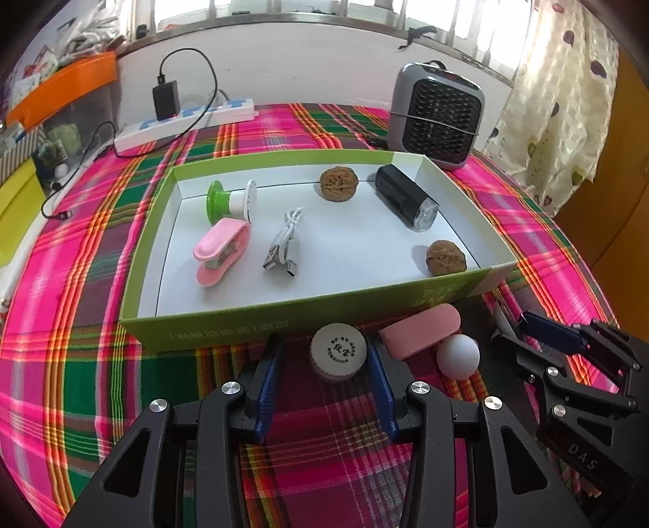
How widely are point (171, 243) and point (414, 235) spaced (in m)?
0.187

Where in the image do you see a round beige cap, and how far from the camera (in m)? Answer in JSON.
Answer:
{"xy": [339, 356], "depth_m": 0.110}

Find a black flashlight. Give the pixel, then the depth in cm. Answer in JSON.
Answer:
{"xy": [406, 198], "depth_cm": 18.5}

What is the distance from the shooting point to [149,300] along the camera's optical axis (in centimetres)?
11.7

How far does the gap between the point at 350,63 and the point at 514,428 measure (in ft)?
2.021

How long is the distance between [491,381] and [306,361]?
116 mm

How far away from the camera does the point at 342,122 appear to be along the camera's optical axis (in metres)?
0.356

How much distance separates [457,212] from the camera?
19.1cm

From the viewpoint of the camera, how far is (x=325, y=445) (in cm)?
9.7

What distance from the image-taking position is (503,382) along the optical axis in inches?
4.72

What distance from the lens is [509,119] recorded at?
48.3cm

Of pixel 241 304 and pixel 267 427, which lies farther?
pixel 241 304

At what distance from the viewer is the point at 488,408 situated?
0.063 meters

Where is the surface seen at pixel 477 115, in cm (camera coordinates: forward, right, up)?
(21.2, 18.4, 19.3)

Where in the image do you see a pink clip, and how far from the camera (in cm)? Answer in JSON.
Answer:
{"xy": [420, 331], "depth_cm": 11.4}

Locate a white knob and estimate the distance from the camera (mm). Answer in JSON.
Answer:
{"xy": [457, 356], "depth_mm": 111}

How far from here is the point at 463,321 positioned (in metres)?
0.146

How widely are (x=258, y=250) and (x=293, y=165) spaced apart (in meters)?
0.086

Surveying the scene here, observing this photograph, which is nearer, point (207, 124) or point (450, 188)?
point (450, 188)

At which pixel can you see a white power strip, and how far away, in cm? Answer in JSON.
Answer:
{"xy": [183, 124], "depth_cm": 29.4}

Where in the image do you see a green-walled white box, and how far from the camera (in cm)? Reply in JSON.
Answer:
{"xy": [227, 321], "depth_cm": 10.0}

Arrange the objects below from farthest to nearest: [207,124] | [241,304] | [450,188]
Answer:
[207,124] > [450,188] > [241,304]

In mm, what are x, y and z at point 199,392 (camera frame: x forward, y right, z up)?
(105, -63, -58)
